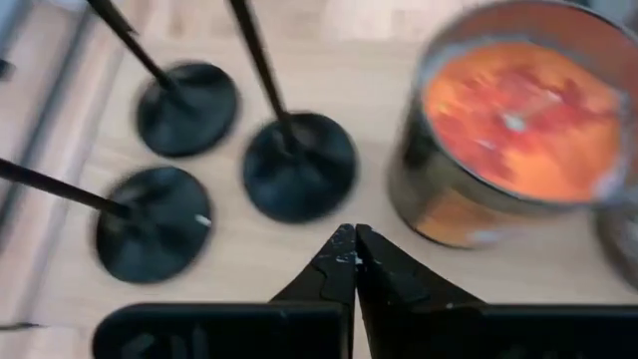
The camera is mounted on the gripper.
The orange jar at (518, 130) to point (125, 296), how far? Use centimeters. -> 20.3 centimeters.
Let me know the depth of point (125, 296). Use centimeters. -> 17.5 centimeters.
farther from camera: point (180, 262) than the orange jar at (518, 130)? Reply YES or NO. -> YES.
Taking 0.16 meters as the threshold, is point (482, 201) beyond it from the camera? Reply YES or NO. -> NO.
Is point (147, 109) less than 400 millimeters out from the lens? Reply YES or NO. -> YES.
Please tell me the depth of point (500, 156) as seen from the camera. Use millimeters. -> 107 millimeters.
